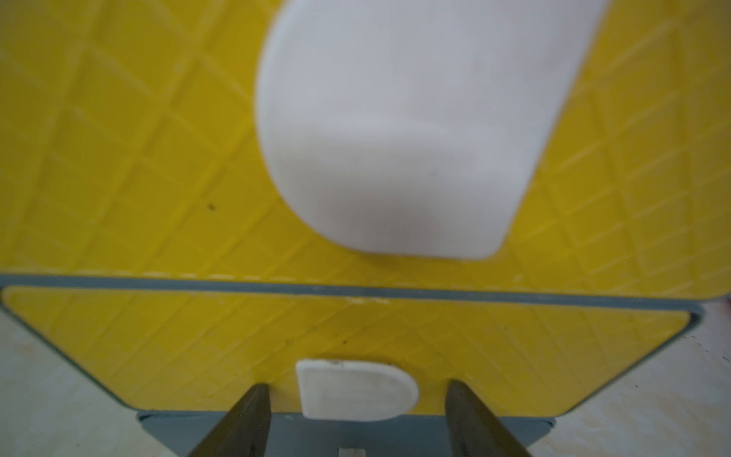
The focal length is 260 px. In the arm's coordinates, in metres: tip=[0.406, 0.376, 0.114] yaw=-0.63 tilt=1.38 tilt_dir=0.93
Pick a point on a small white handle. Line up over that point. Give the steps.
Small white handle: at (356, 391)
Going straight down, the gripper lands at: (362, 388)
Offset right in the picture ~ -0.002 m
Offset up in the picture ~ -0.004 m
Picture right, in the arm's axes = (cos(yaw), sin(yaw)) = (cos(-0.63), sin(-0.63)) = (0.808, -0.589)
Picture up, in the arm's axes = (-sin(yaw), cos(yaw)) = (0.589, 0.808)
Move = offset right * picture right + offset up * picture up = -0.002 * (0.808, -0.589) + (-0.004) * (0.589, 0.808) = (-0.004, -0.002) m
Target = tip + move = (0.406, 0.376) + (-0.004, -0.002) = (0.402, 0.374) m
Length of the move = sqrt((-0.004)**2 + (-0.002)**2) = 0.004 m
Lined up before the move (within 0.02 m)? 0.004 < 0.02, so yes
